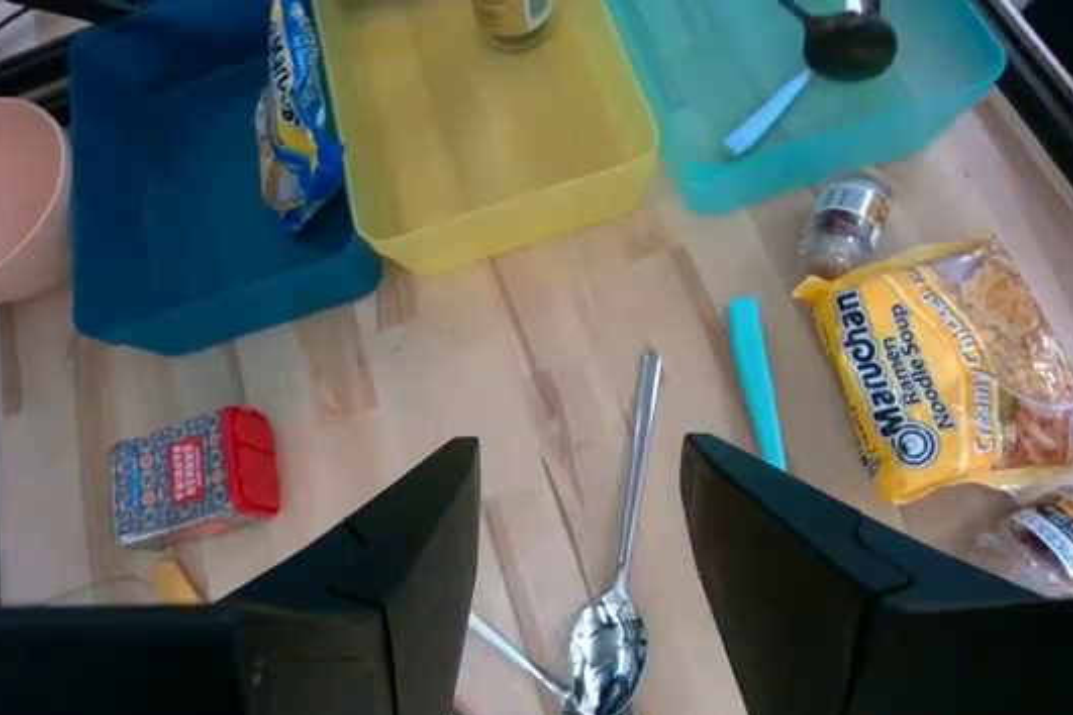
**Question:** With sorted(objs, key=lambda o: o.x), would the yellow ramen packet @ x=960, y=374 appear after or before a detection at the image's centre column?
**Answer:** after

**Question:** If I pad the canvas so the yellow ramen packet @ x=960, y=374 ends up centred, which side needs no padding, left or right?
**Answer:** left

